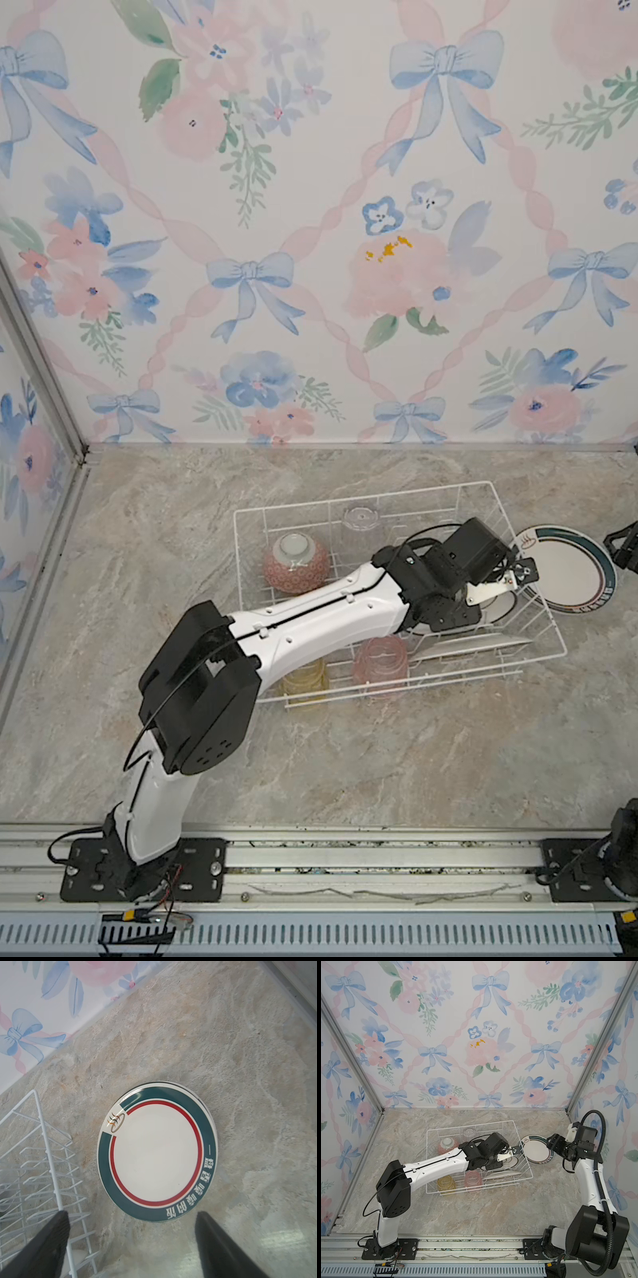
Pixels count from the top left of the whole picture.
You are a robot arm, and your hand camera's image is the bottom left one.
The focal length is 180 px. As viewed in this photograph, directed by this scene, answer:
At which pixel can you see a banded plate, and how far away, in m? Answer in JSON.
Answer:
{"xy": [156, 1150], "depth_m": 0.262}

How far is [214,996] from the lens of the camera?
304mm

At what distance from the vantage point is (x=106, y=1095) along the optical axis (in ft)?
1.109

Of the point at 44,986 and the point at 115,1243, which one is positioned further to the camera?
the point at 44,986

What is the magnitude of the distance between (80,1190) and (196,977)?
1.360ft

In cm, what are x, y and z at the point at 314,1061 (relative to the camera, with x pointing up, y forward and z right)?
(6.4, 24.1, 18.0)

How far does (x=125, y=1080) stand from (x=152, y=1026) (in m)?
0.107

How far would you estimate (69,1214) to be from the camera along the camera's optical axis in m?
0.305

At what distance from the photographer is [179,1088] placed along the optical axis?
256 mm

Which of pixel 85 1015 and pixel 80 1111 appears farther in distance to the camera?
pixel 85 1015

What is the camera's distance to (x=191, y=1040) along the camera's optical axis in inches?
11.87

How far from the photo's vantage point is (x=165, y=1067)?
308mm

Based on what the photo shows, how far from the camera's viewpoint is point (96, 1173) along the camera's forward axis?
1.010ft

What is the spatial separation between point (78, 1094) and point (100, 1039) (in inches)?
4.90

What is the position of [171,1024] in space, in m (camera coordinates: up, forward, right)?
(0.158, 0.321, 0.020)

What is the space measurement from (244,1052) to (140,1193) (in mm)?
238

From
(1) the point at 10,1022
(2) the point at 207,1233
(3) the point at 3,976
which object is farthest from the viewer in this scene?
(1) the point at 10,1022

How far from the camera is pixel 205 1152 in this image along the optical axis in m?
0.231
